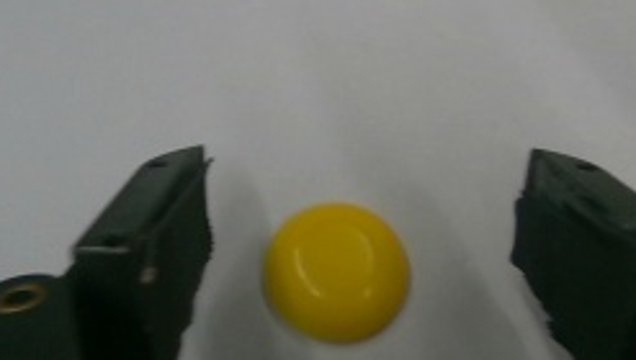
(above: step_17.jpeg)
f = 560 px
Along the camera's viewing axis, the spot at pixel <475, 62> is 14 cm out.
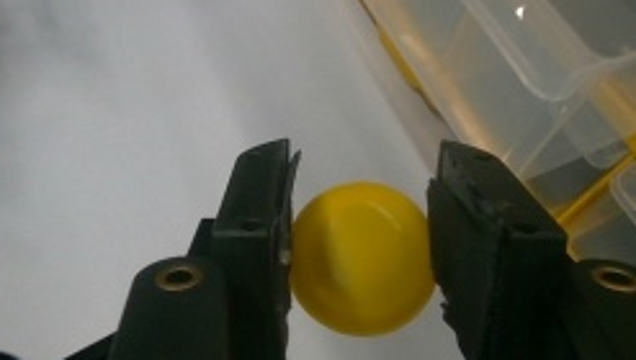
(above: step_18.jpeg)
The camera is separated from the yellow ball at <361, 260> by 9 cm.
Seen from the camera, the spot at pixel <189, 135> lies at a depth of 35 cm.
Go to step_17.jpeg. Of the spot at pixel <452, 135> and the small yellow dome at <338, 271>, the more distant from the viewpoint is the spot at pixel <452, 135>.
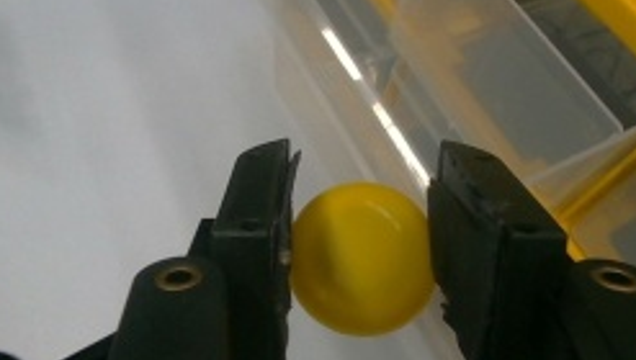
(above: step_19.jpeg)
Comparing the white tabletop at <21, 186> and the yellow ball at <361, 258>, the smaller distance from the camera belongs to the yellow ball.
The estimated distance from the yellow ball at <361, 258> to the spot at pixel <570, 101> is 14 cm.
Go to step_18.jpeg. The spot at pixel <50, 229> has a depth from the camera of 31 cm.
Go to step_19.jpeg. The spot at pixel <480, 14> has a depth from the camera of 21 cm.
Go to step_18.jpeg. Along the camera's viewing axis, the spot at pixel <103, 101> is 35 cm out.
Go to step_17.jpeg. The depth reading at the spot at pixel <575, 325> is 8 cm.
